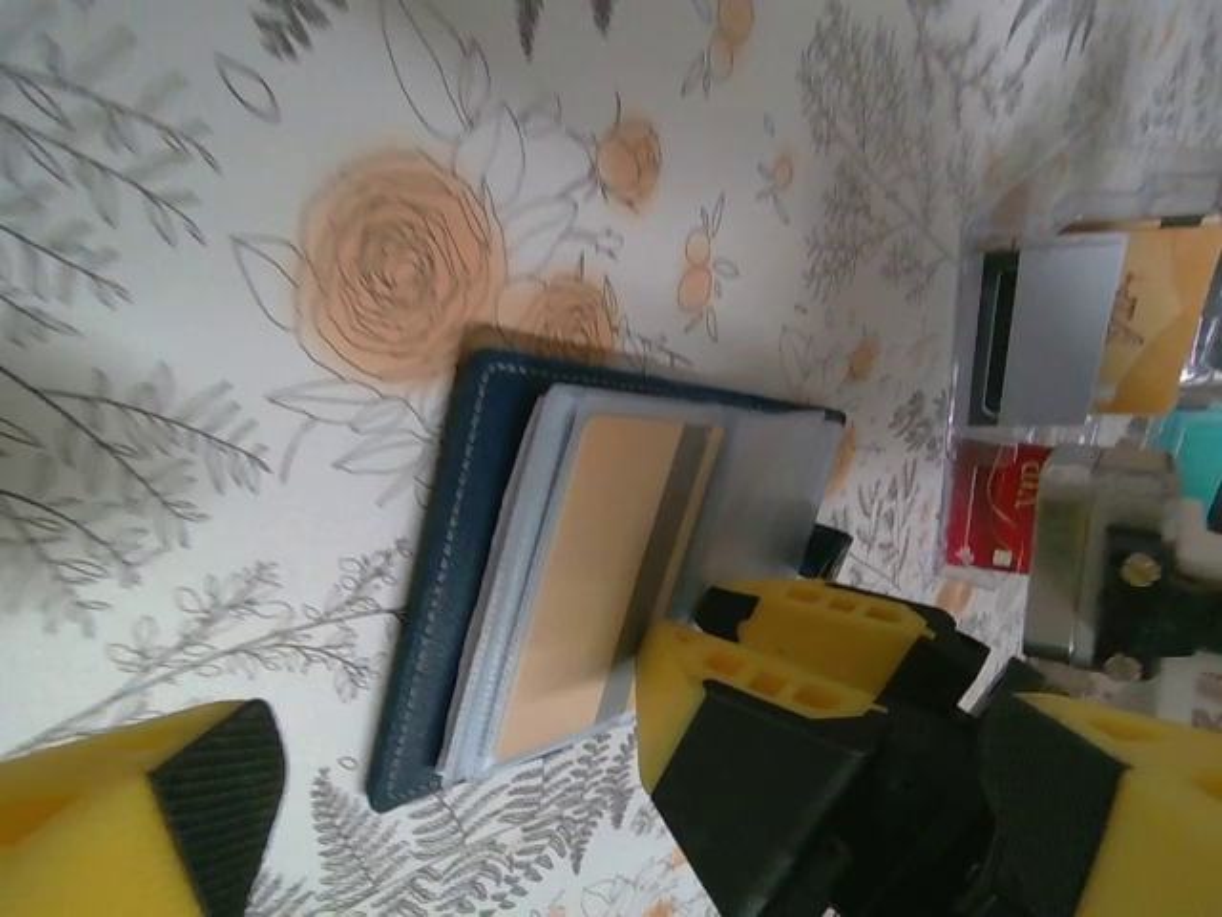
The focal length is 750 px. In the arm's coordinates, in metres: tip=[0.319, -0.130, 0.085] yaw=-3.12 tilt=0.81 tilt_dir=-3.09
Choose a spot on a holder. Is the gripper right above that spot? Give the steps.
Holder: pixel (430, 574)
Where the gripper would land: (354, 538)
Offset right in the image ≈ 0.012 m
Offset up in the image ≈ -0.011 m
Image right, in the arm's axes = (cos(yaw), sin(yaw)) = (cos(-3.12), sin(-3.12)) = (-1.000, -0.022)
Image up, in the arm's axes = (-sin(yaw), cos(yaw)) = (0.022, -1.000)
Move = offset right × image right + offset up × image up = 0.012 × (-1.000, -0.022) + (-0.011) × (0.022, -1.000) = (-0.012, 0.011) m
Target = tip + move = (0.319, -0.130) + (-0.012, 0.011) = (0.307, -0.119) m
Distance to move = √((-0.012)² + 0.011²) = 0.016 m
Lined up (within 0.02 m)? 0.016 < 0.02, so yes
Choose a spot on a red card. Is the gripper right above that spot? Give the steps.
Red card: pixel (995, 512)
Where the gripper would land: (354, 538)
Offset right in the image ≈ 0.314 m
Offset up in the image ≈ -0.114 m (measured in the arm's xy plane; from this camera angle, the point appears above the landing spot)
Image right, in the arm's axes = (cos(yaw), sin(yaw)) = (cos(-3.12), sin(-3.12)) = (-1.000, -0.022)
Image up, in the arm's axes = (-sin(yaw), cos(yaw)) = (0.022, -1.000)
Move = offset right × image right + offset up × image up = 0.314 × (-1.000, -0.022) + (-0.114) × (0.022, -1.000) = (-0.317, 0.107) m
Target = tip + move = (0.319, -0.130) + (-0.317, 0.107) = (0.002, -0.023) m
Distance to move = √((-0.317)² + 0.107²) = 0.335 m
Lined up (within 0.02 m)? 0.335 ≥ 0.02, so no
